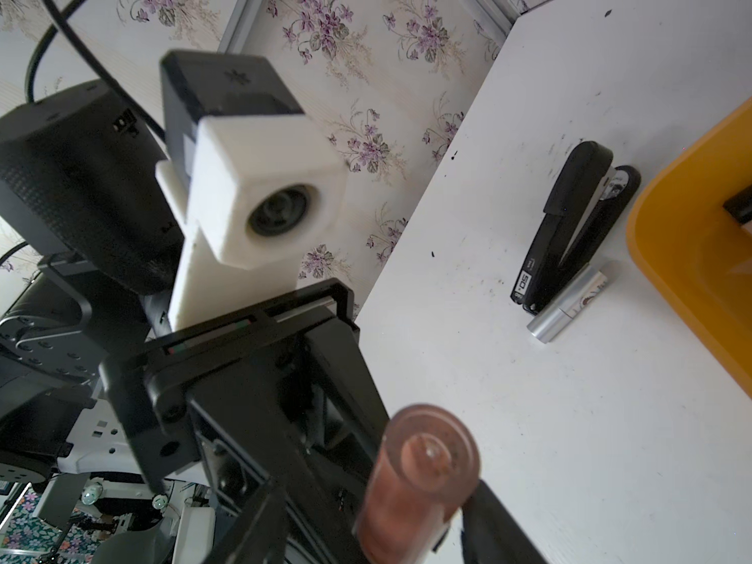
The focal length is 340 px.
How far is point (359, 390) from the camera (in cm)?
12.7
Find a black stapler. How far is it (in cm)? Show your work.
Position in the image: (594, 188)
Edges: (545, 215), (596, 249)
Apparent size = sqrt((596 - 545)^2 + (249 - 215)^2) = 61 px
Real size ≈ 5.8 cm
Distance = focal length * real size / apparent size = 340 * 5.8 / 61 = 32.3 cm
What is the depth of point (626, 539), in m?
0.227
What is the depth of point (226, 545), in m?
0.070
